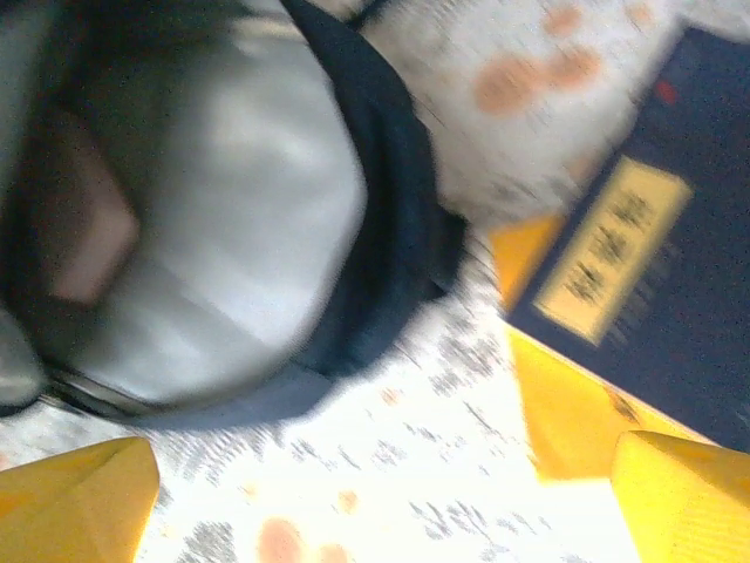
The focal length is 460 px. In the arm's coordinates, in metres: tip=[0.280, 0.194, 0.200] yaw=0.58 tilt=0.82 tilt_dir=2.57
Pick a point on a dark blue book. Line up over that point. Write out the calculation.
Dark blue book: at (668, 211)
Where the gripper would land: (516, 430)
Error right in the image ~ 0.088 m
Error up in the image ~ 0.104 m
Image right, in the arm's axes = (cos(yaw), sin(yaw)) = (cos(0.58), sin(0.58)) = (0.836, 0.548)
Image up, in the arm's axes = (-sin(yaw), cos(yaw)) = (-0.548, 0.836)
Move = error right * image right + error up * image up = 0.088 * (0.836, 0.548) + 0.104 * (-0.548, 0.836) = (0.017, 0.135) m
Target = tip + move = (0.280, 0.194) + (0.017, 0.135) = (0.297, 0.329) m
Length of the move = sqrt(0.017**2 + 0.135**2) = 0.136 m
Lined up to begin with (within 0.02 m)? 0.136 >= 0.02, so no
